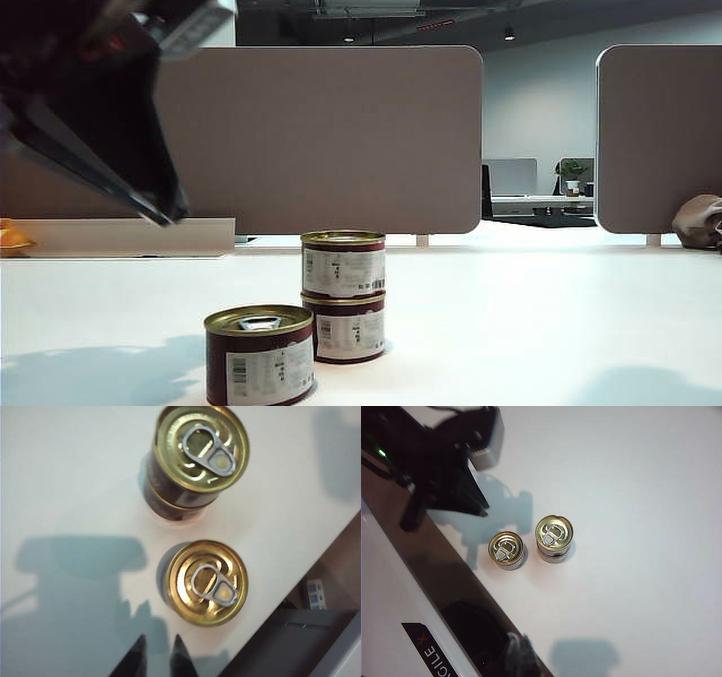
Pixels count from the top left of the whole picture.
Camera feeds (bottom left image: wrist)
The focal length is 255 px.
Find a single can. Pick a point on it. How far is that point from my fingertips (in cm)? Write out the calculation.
Where the fingertips would meet: at (160, 644), depth ≈ 9.5 cm
Single can: at (208, 582), depth ≈ 16.3 cm
Ahead = object depth - fingertip depth = 16.3 - 9.5 = 6.8 cm
Right of the fingertips ≈ 2.4 cm
Down from the fingertips ≈ -1.2 cm
Straight-line distance = √(ahead² + right² + down²) = √(6.8² + 2.4² + (-1.2)²) = 7.3 cm
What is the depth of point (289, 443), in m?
0.236
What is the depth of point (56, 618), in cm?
17.3
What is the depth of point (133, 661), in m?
0.081
